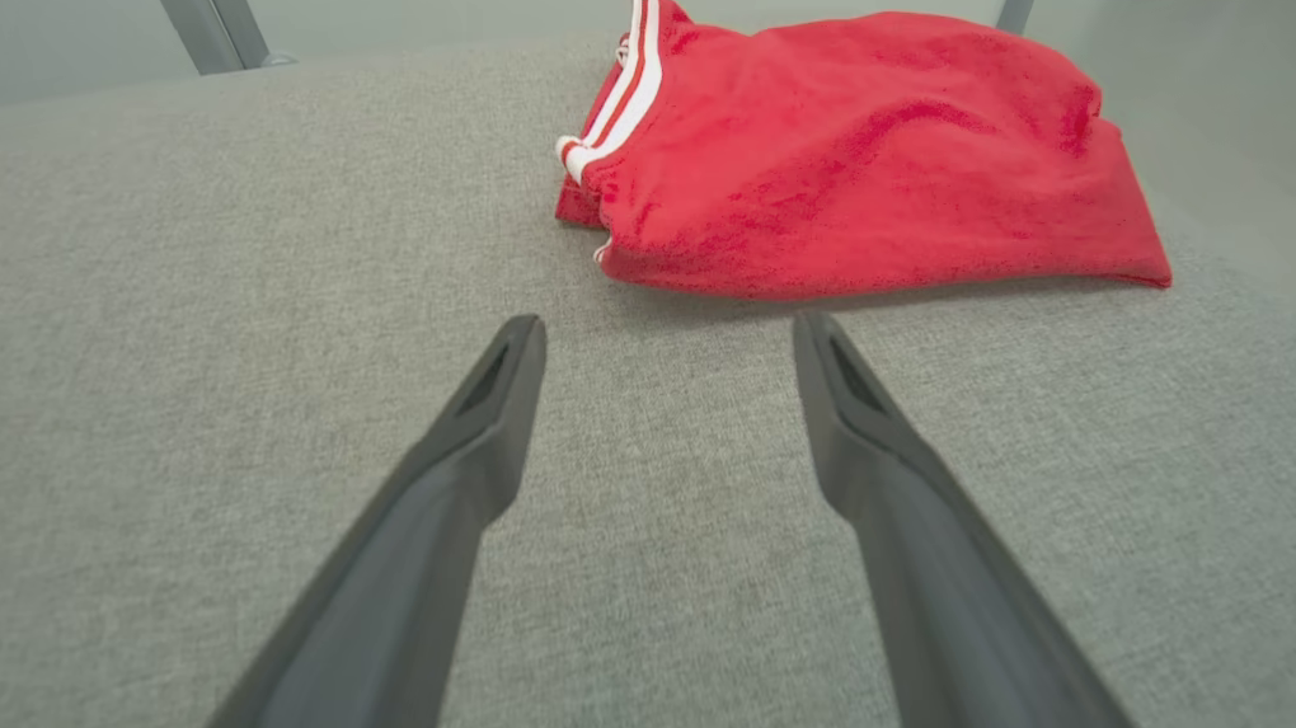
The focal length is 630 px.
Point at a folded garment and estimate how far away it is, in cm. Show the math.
Position in the image: (849, 155)
Edge pixels: (583, 125), (1143, 194)
Apparent size = √((1143 - 583)² + (194 - 125)²) = 564 px
Actual size ≈ 19.5 cm
Depth = focal length × actual size / apparent size = 630 × 19.5 / 564 = 21.8 cm
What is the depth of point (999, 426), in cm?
17.2
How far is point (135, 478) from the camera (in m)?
0.157
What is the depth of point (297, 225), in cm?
22.5
